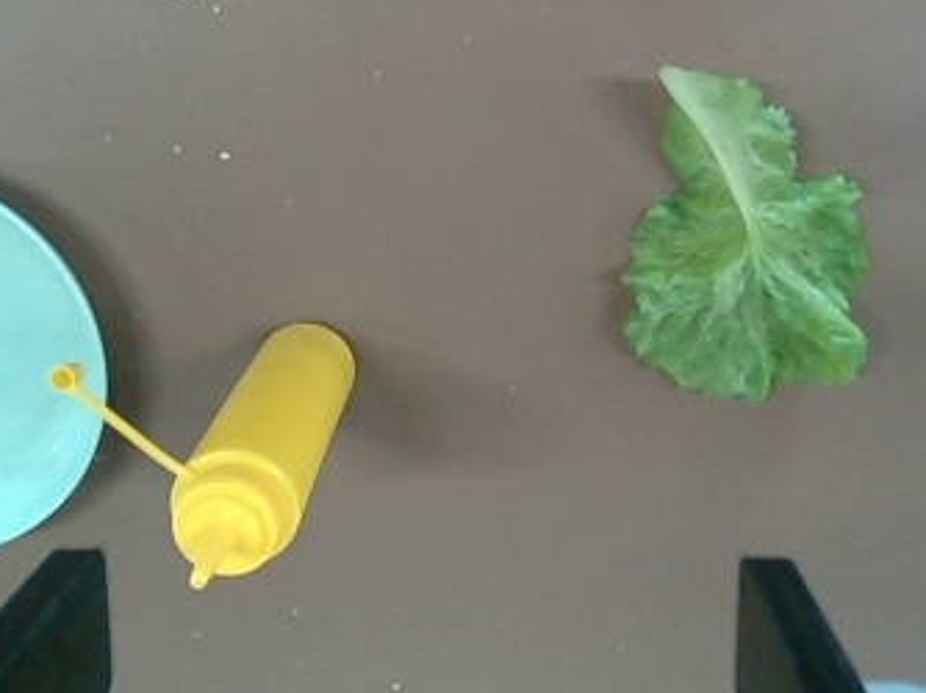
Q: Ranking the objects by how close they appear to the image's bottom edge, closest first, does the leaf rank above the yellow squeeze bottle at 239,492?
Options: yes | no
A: no
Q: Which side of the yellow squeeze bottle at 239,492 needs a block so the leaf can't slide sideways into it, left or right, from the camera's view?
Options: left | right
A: right
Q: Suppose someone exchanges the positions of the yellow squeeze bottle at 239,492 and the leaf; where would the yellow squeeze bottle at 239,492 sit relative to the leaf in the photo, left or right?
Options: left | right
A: right
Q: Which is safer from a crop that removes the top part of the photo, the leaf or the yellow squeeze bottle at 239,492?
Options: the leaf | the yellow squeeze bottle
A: the yellow squeeze bottle
